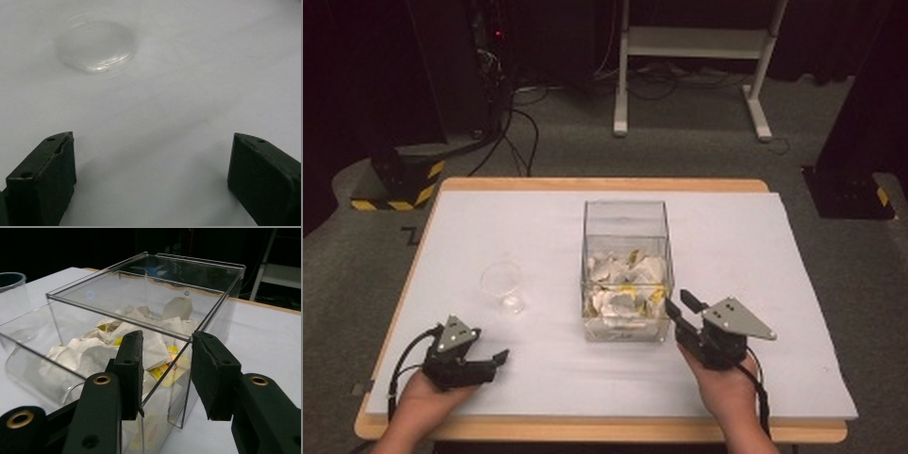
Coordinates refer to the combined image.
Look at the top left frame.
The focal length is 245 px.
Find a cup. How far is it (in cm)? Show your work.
Pixel: (95, 46)
Edge pixels: (55, 46), (136, 46)
Size in pixels = 136 - 55 = 81 px
Physical size ~ 5.1 cm
Depth = focal length * physical size / size in pixels = 245 * 5.1 / 81 = 15.4 cm
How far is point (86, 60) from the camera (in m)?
0.147
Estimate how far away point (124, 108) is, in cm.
12.9
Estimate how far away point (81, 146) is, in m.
0.118
